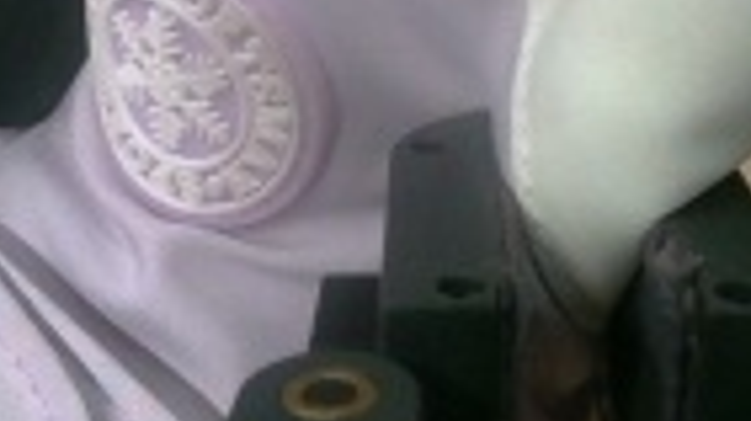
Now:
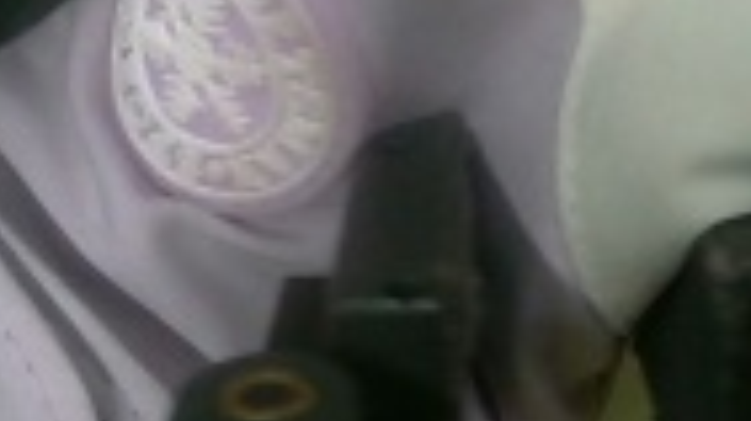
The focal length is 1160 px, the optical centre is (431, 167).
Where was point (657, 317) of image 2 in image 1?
on the gripper
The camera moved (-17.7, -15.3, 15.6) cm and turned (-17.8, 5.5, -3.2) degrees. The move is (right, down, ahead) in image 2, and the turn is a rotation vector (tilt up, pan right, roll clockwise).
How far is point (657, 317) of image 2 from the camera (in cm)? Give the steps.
Match in image 1: it moves with the camera, so can't triangulate
Depth ~ 9.0 cm
